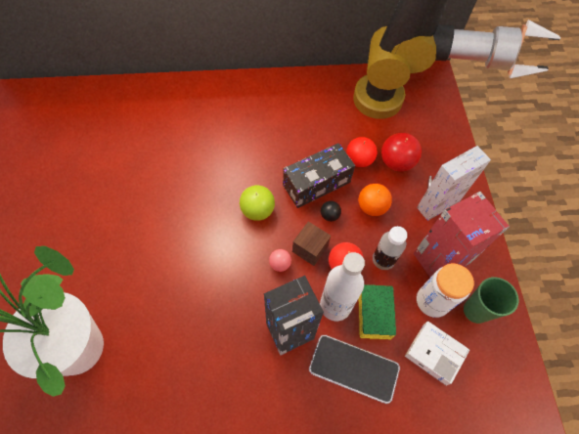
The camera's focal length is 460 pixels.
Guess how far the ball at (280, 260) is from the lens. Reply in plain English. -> The camera is separated from the ball at (280, 260) by 86.7 centimeters.
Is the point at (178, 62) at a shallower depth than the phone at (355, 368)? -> no
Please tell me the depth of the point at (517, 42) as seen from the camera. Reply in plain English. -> The range from the camera to the point at (517, 42) is 87.4 centimeters.
